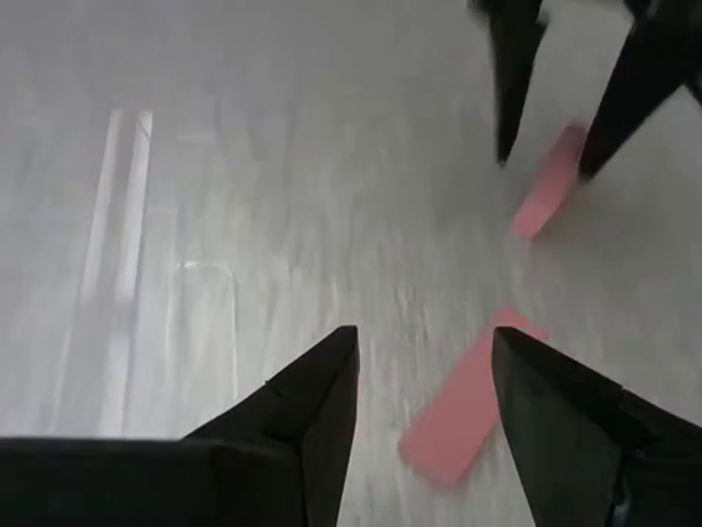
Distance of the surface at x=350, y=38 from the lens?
Maybe 315 millimetres.
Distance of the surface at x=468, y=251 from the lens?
Maybe 231 millimetres.
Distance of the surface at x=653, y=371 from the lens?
Maybe 208 millimetres.
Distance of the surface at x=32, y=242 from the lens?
Maybe 202 millimetres.
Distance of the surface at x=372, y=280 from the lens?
Maybe 214 millimetres.
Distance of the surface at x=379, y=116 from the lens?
Maybe 276 millimetres.
